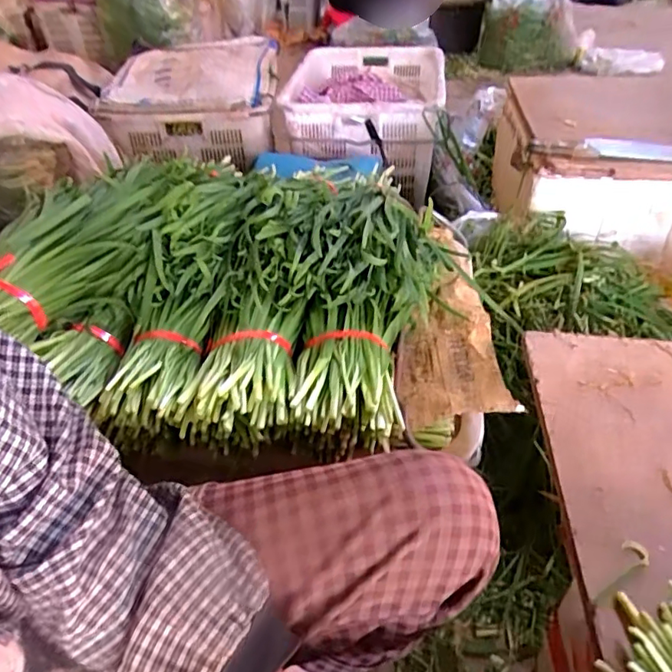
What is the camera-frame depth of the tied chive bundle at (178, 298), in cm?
62.6
